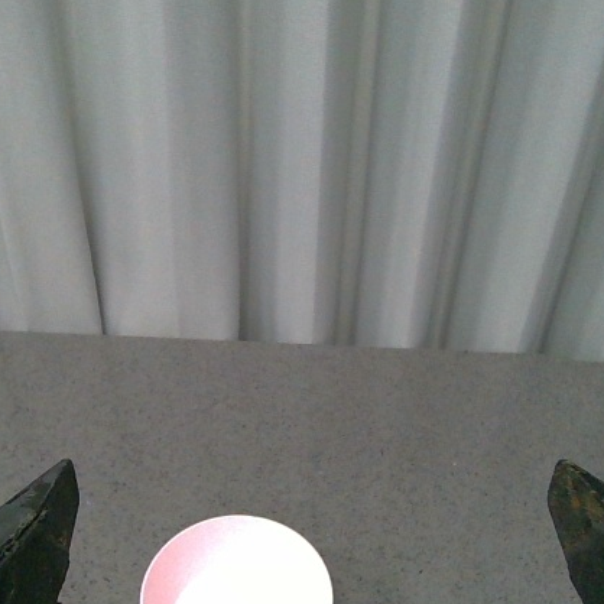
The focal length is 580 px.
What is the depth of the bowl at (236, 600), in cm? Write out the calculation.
Real span ~ 12.2 cm
Opposite edges: (140, 599), (333, 599)
Apparent span = 333 - 140 = 193 px
Distance from the camera = focal length * real span / apparent span = 580 * 12.2 / 193 = 36.7 cm
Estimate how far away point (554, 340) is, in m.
0.75
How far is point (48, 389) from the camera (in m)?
0.63
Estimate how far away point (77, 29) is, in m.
0.57
